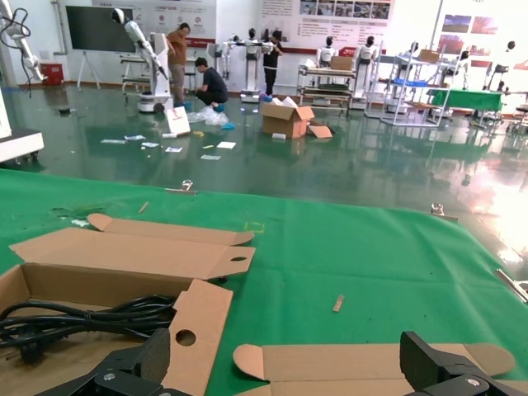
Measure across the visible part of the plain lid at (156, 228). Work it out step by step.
Physical span ≈ 29.5 cm
Edges: (89, 221), (249, 240)
Span in pixels = √((249 - 89)² + (240 - 221)²) = 161 px
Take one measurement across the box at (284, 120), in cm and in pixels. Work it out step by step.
Physical span ≈ 56.1 cm
Edges: (263, 119), (306, 123)
Span in pixels = √((306 - 263)² + (123 - 119)²) = 43 px
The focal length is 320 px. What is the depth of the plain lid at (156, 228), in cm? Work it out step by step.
Distance = focal length × physical span / span in pixels = 320 × 29.5 / 161 = 58.6 cm
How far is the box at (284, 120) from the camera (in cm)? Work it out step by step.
Distance = focal length × physical span / span in pixels = 320 × 56.1 / 43 = 417.5 cm
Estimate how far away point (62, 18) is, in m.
5.358
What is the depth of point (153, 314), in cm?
36.2
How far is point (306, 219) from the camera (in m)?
0.664
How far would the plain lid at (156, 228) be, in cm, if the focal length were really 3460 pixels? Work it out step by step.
Distance = focal length × physical span / span in pixels = 3460 × 29.5 / 161 = 634.0 cm
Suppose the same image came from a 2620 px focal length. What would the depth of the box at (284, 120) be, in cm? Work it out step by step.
Distance = focal length × physical span / span in pixels = 2620 × 56.1 / 43 = 3418.2 cm
